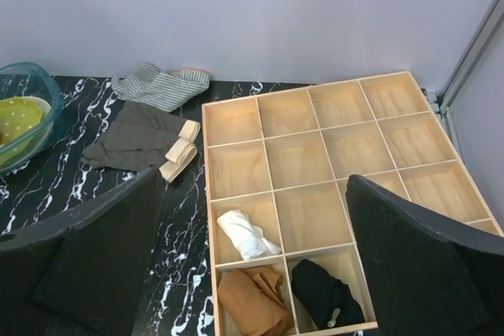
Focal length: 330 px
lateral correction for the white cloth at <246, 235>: Left.
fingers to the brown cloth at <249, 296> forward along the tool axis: 48 millimetres.
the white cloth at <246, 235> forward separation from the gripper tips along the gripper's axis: 140 millimetres.
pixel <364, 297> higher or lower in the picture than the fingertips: Lower.
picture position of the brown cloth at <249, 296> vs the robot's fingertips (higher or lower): Lower.
